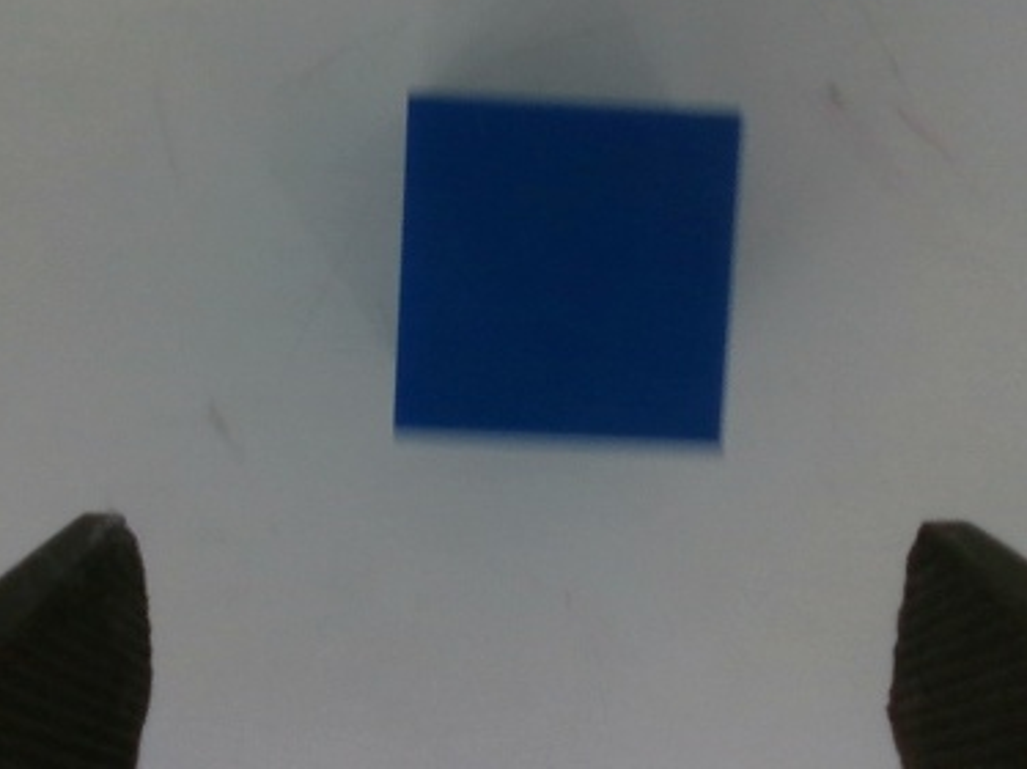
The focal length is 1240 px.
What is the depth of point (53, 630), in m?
0.095
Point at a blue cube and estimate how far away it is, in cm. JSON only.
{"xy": [572, 273], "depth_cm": 18.6}
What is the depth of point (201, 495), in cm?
23.9
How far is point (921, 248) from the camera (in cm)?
24.0
